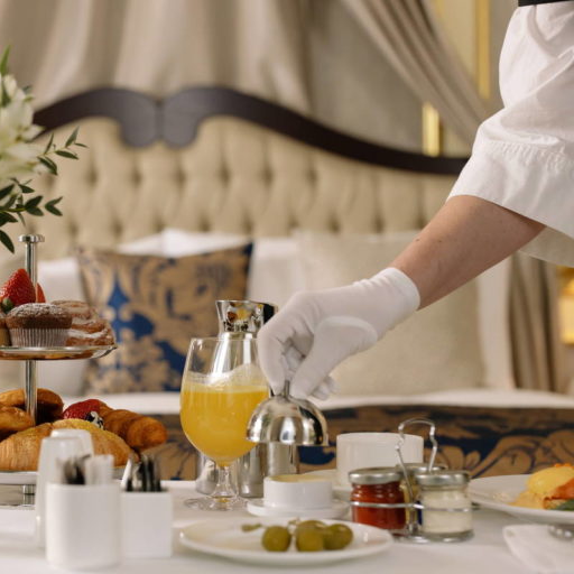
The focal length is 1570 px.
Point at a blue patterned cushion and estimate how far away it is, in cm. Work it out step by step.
Location: (156, 311)
Edges: (86, 378), (250, 246)
Span in pixels = √((250 - 86)² + (378 - 246)²) = 211 px
Physical span ≈ 42.2 cm
Distance = focal length · physical span / span in pixels = 1570 · 42.2 / 211 = 314.0 cm
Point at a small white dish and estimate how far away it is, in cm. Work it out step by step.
Location: (256, 554)
Edges: (179, 538), (388, 547)
Span in pixels = √((388 - 179)² + (547 - 538)²) = 209 px
Physical span ≈ 18.9 cm
Distance = focal length · physical span / span in pixels = 1570 · 18.9 / 209 = 142.0 cm
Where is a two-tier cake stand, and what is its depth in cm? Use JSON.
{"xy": [30, 355], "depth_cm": 170.8}
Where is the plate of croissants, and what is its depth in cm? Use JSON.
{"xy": [20, 436], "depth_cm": 163.3}
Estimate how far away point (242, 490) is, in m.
1.712
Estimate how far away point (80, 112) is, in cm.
364.2
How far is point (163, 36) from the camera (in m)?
3.761
